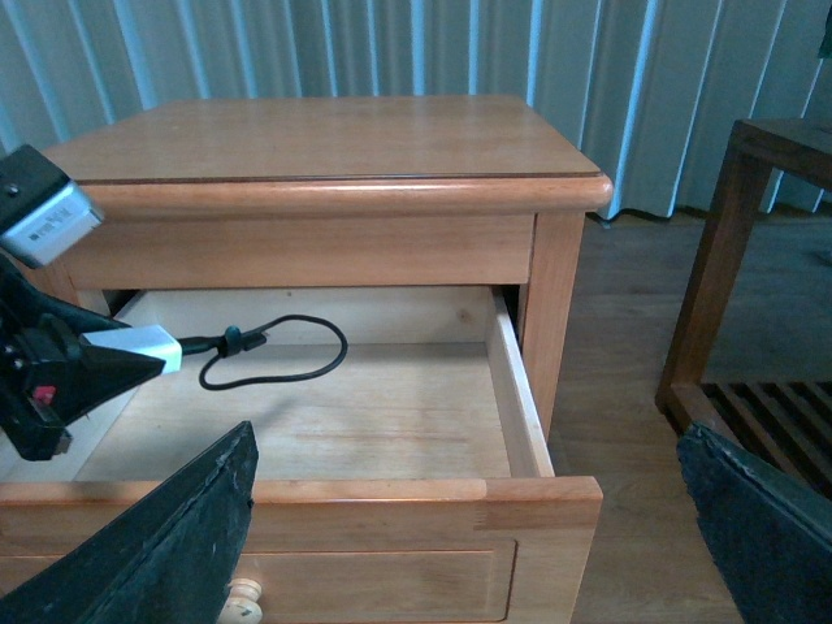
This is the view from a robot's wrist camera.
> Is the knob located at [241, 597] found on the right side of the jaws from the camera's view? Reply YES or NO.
NO.
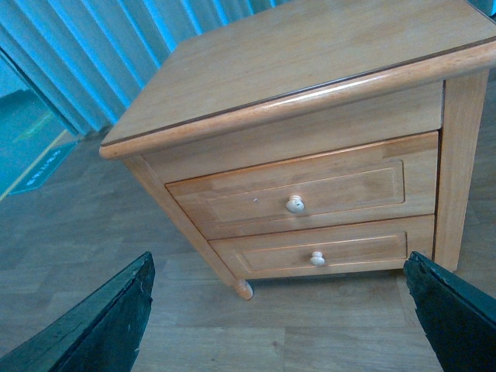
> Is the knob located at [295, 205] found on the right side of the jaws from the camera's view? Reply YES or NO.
YES.
